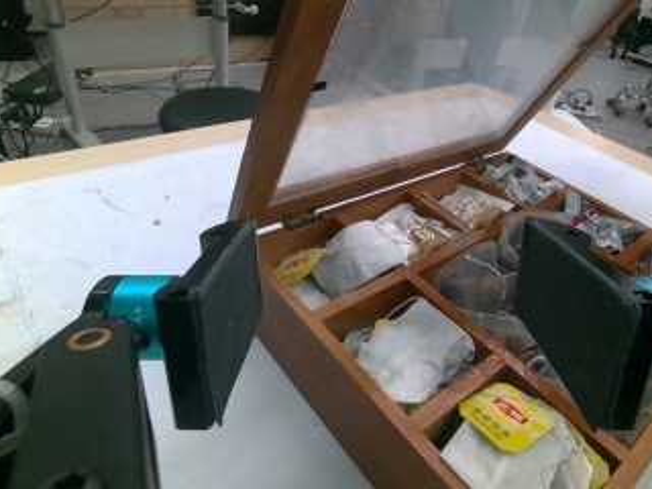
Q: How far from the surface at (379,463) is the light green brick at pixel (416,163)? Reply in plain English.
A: I don't see any light green brick in this image.
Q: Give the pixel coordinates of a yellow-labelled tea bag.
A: (508,418)
